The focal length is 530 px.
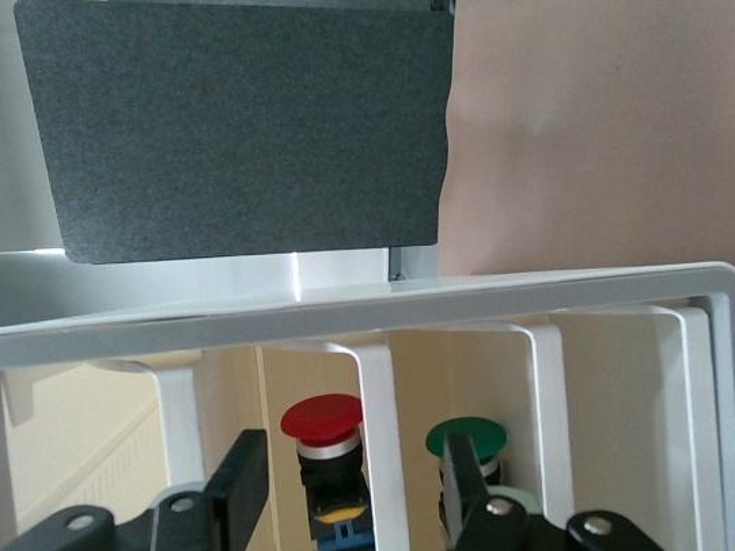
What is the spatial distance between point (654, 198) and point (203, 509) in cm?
25.3

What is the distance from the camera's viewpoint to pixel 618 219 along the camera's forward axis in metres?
0.294

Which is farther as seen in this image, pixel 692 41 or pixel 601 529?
pixel 692 41

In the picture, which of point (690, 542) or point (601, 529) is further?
point (690, 542)

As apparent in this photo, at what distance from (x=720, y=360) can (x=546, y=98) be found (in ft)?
0.743

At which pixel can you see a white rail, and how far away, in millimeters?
[378, 394], 185 millimeters

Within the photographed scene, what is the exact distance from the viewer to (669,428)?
22.4cm

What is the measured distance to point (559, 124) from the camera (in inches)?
13.90

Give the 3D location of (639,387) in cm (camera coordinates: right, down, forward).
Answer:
(12.3, 5.1, 23.3)

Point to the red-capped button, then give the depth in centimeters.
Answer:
(324,422), 23.1 centimeters

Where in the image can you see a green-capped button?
[488, 434]

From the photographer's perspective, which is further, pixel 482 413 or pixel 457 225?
pixel 457 225

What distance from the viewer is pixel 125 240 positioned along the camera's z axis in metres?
2.543

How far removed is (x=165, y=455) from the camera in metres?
0.175

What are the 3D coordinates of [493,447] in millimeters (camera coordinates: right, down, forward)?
(59, 80, 242)

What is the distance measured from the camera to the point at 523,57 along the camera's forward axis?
0.398 m

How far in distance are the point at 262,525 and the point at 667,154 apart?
0.383 m

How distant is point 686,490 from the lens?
0.218 m

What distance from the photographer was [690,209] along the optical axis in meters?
0.239

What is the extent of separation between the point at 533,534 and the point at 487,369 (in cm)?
13.8
